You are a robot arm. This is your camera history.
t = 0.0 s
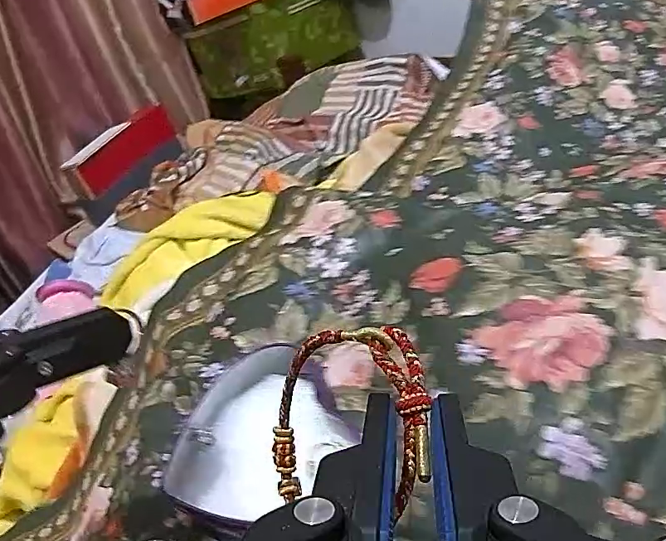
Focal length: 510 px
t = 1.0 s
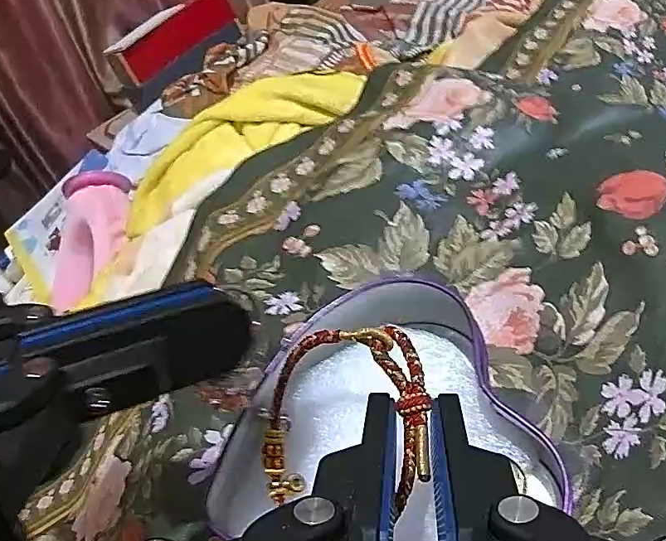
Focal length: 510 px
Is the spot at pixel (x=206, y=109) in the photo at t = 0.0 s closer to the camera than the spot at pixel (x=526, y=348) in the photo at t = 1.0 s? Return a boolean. false
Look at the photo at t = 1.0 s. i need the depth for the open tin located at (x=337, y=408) 154 millimetres
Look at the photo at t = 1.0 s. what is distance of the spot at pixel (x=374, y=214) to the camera 230 millimetres
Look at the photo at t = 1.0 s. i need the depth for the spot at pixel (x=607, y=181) 182 millimetres
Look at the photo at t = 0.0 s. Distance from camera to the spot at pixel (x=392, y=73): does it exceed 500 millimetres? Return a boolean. true
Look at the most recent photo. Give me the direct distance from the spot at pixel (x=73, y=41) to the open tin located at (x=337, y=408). 1655 millimetres
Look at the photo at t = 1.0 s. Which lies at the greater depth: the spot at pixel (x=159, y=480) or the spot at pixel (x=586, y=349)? the spot at pixel (x=159, y=480)
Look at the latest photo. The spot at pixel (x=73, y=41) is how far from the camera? 1358 millimetres
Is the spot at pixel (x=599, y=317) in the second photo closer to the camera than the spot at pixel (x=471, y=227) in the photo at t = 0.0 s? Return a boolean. true
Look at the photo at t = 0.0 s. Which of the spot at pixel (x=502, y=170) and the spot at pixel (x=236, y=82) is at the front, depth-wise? the spot at pixel (x=502, y=170)
